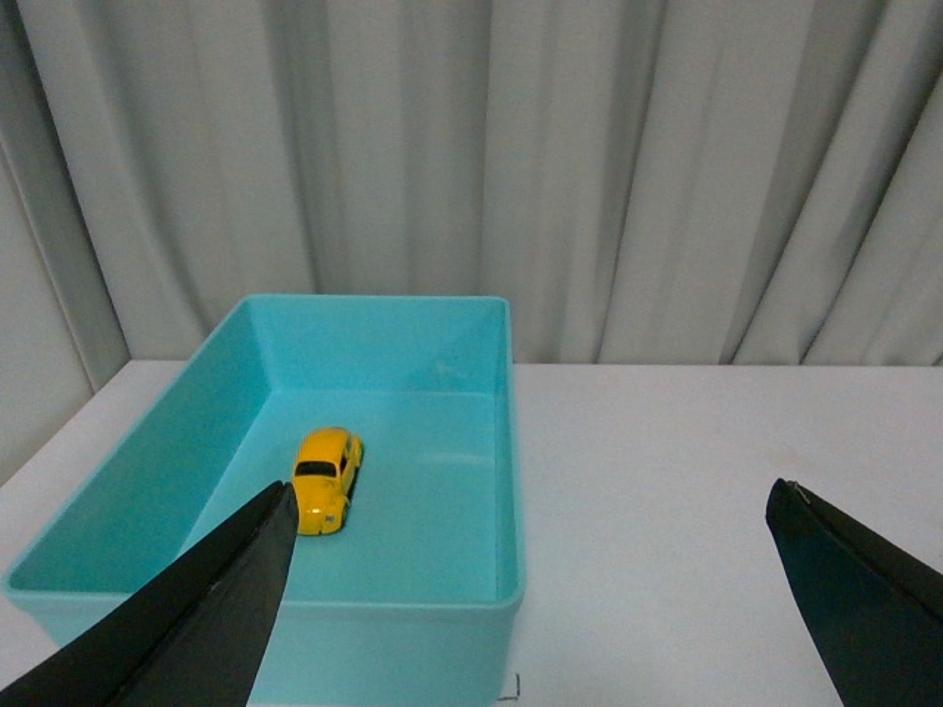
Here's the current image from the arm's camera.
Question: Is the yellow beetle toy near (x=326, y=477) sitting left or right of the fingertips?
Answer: left

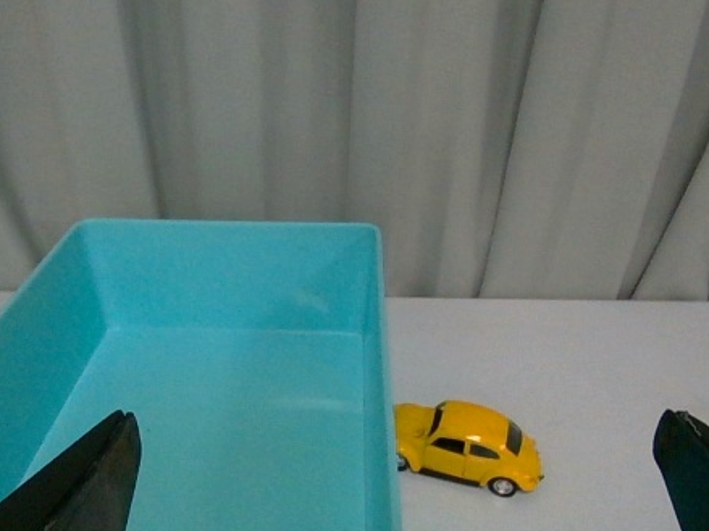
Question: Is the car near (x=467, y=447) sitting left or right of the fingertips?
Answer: right

